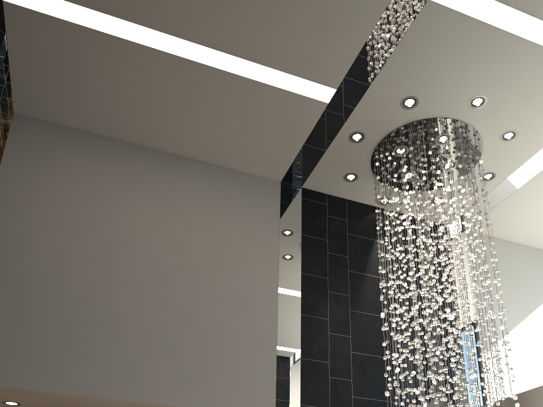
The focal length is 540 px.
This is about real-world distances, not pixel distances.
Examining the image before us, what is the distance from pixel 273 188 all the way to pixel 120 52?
2419 mm

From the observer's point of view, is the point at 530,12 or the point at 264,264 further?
the point at 264,264

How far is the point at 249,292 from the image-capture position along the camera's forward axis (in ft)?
20.7

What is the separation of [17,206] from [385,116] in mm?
4090

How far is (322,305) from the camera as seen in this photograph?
6556 mm

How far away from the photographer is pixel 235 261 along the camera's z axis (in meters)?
6.47

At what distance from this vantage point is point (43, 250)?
5.72m

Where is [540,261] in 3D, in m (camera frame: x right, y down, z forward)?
(4.12, 0.87, 8.39)

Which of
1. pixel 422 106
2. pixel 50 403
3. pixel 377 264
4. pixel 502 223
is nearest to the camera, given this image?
pixel 50 403

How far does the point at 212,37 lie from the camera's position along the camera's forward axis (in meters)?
5.69

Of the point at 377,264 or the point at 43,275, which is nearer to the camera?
the point at 43,275

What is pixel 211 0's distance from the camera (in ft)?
17.7

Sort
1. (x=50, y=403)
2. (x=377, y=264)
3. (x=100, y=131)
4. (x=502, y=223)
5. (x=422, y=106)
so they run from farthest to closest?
(x=502, y=223)
(x=377, y=264)
(x=100, y=131)
(x=422, y=106)
(x=50, y=403)

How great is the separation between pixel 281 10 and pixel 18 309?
147 inches

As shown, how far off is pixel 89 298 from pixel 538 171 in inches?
221

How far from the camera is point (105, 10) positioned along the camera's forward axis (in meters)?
5.50

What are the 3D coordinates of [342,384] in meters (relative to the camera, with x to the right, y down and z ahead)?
(0.84, 2.06, 6.05)

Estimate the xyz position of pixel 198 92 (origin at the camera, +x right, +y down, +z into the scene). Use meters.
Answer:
(-0.77, -1.13, 6.23)

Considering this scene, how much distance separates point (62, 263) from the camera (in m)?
5.71

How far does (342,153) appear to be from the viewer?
22.7 ft

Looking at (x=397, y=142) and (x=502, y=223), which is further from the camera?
(x=502, y=223)

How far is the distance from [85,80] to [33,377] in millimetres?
3105

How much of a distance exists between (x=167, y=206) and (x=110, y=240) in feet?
2.70
